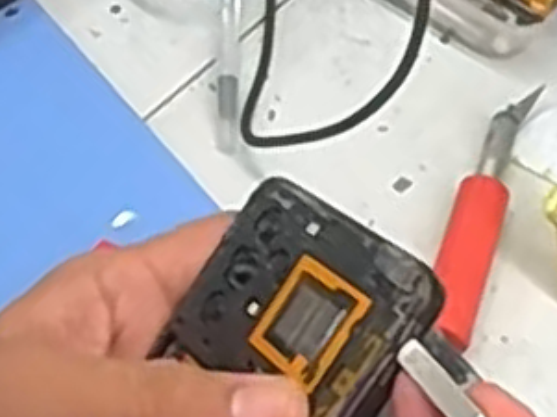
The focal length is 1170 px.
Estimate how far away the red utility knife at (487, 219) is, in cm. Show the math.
Edge pixels: (534, 90), (458, 352)
True span across the line of sight ≈ 10.1 cm
Span in the image = √((534 − 458)² + (352 − 90)²) = 273 px
Depth = focal length × true span / span in the image = 1170 × 10.1 / 273 = 43.3 cm
